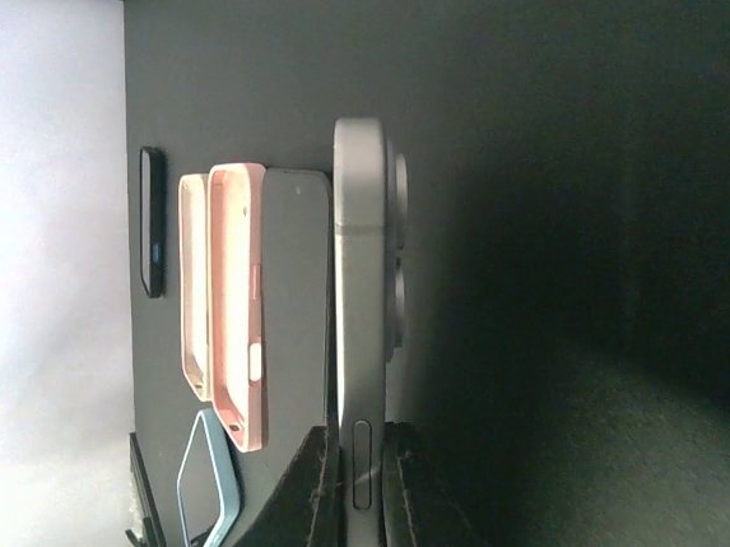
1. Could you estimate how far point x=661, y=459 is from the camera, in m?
Roughly 0.091 metres.
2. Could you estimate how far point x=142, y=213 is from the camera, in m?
Roughly 0.532 metres.
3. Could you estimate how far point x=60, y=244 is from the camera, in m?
Roughly 0.735 metres.
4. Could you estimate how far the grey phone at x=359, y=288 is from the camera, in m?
Roughly 0.074 metres.
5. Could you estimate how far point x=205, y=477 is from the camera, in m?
Roughly 0.340 metres.
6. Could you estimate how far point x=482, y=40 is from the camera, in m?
Roughly 0.121 metres.
